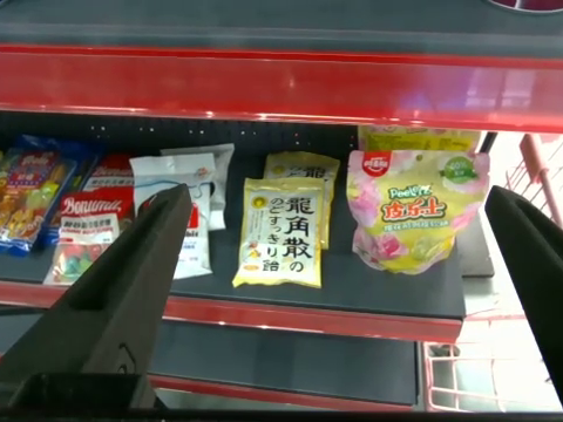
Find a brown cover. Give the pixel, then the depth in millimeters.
I can't find the brown cover in this picture.
Can you tell if the spot at (60, 58) is closer to the camera than the yellow bag @ (282, 235)? Return a boolean.
true
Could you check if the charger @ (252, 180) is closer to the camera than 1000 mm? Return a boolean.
The camera can't see the charger from here.
What's the distance from my viewpoint to the pink bag @ (414, 211) in millimeters? Tell me briefly.
Its depth is about 491 mm.
Check which of the spot at (361, 104) and the spot at (292, 238) is farther from the camera. Tell me briefly.
It would be the spot at (292, 238).
